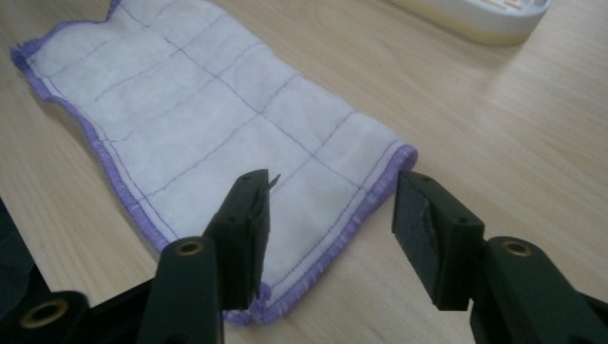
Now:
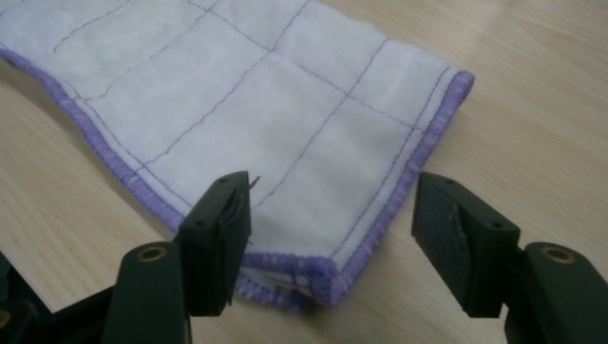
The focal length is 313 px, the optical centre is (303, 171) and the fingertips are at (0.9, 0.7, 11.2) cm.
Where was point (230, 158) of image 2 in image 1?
[211, 198]
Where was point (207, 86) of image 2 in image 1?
[204, 138]
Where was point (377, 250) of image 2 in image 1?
[313, 285]
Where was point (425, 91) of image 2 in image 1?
[374, 158]
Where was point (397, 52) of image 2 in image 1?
[359, 123]
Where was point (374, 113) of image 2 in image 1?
[331, 173]
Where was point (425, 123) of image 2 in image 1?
[369, 185]
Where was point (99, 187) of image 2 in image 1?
[109, 210]
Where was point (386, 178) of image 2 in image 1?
[332, 227]
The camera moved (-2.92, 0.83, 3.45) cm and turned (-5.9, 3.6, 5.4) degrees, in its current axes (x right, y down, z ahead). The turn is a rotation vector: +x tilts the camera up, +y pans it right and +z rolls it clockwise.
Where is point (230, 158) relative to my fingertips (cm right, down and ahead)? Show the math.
Same point in image 1: (211, 198)
Lens distortion: small
Corrected for the turn = (211, 198) rotated by (5.9, -3.6, -5.4) degrees = (191, 176)
Disparity in x = 191 - 230 = -39 px
Pixels from centre = 191 - 303 = -112 px
Depth = (focal length * move right - pixels from centre * move ahead) / disparity = (313 * (-2.92) - (-112) * 3.45) / (-39) = (-913.96 - (-386.4)) / (-39) = -527.56 / (-39) = 13.5 cm
Right of the camera = (x - centre x) * depth / focal length = (230 - 303) * 13.5 / 313 = -3.1 cm
Down from the camera = (y - centre y) * depth / focal length = (158 - 171) * 13.5 / 313 = -0.6 cm
Offset = (right, down, depth) - fingertips = (-3.1, -0.6, 13.5) - (0.9, 0.7, 11.2) = (-4.0, -1.3, 2.3) cm
Between the fingers? no
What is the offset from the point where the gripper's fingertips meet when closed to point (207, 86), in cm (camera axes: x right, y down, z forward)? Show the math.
Same point in image 1: (204, 138)
Lens distortion: small
Corrected for the turn = (204, 138) rotated by (5.9, -3.6, -5.4) degrees = (176, 115)
Disparity in x = 176 - 207 = -31 px
Pixels from centre = 176 - 303 = -127 px
Depth = (focal length * move right - pixels from centre * move ahead) / disparity = (313 * (-2.92) - (-127) * 3.45) / (-31) = (-913.96 - (-438.15)) / (-31) = -475.81 / (-31) = 15.3 cm
Right of the camera = (x - centre x) * depth / focal length = (207 - 303) * 15.3 / 313 = -4.7 cm
Down from the camera = (y - centre y) * depth / focal length = (86 - 171) * 15.3 / 313 = -4.2 cm
Offset = (right, down, depth) - fingertips = (-4.7, -4.2, 15.3) - (0.9, 0.7, 11.2) = (-5.6, -4.9, 4.1) cm
Between the fingers? no
